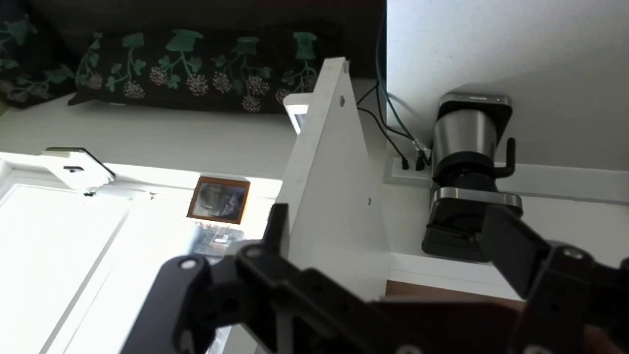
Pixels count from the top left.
### Depth estimate for point (x=204, y=182), please.
Somewhere near 1.234 m.

### How much farther than the door at (x=339, y=197) is the coffee maker at (x=467, y=132) from the camera?
0.554 m farther.

### Which of point (x=330, y=299) and point (x=360, y=182) is the camera farther from?
Farther: point (x=360, y=182)

### Order point (x=444, y=89) and point (x=47, y=274) by distance to the camera: which is closest?
Point (x=444, y=89), it seems.

### How far is the door at (x=339, y=197) located from the coffee maker at (x=467, y=132)?
I get 0.663 m.

### Estimate the camera's range to point (x=588, y=219).
Around 0.957 m.

